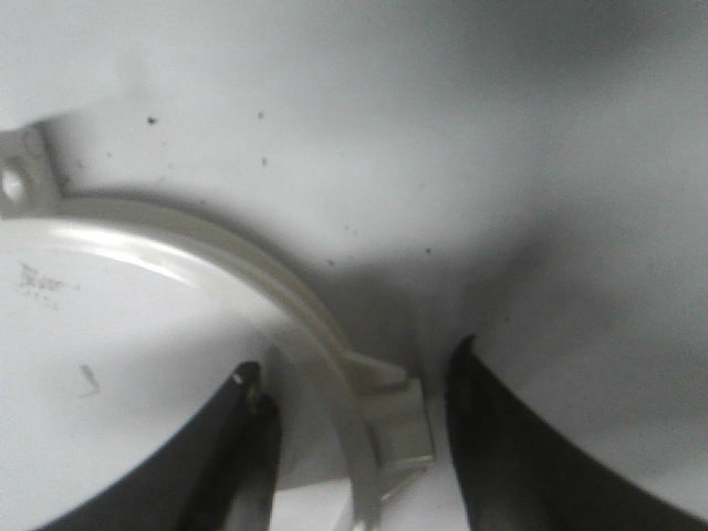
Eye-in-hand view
Which is closer to the camera if you compare the spot at pixel (x=498, y=89) and the spot at pixel (x=323, y=499)?
The spot at pixel (x=498, y=89), by the look of it.
Length of the straight line joining the spot at pixel (x=323, y=499) and the spot at pixel (x=660, y=374)? Answer in m.
My estimate is 0.084 m.
The spot at pixel (x=506, y=428) nearer to the lens than the spot at pixel (x=660, y=374)? Reply YES or NO.
YES
How far is the spot at pixel (x=334, y=457) to the spot at pixel (x=506, y=428)? Answer in m.
I get 0.057 m.
In the actual world, the spot at pixel (x=498, y=89) is how far from the spot at pixel (x=68, y=326)? Answer in m.
They're about 0.108 m apart.
If I'm looking through this camera, how far away is the spot at pixel (x=68, y=326)? Answer in m.
Around 0.125 m.
In this picture, how far from the camera is the spot at pixel (x=334, y=457)? Answer in m.
It's about 0.129 m away.
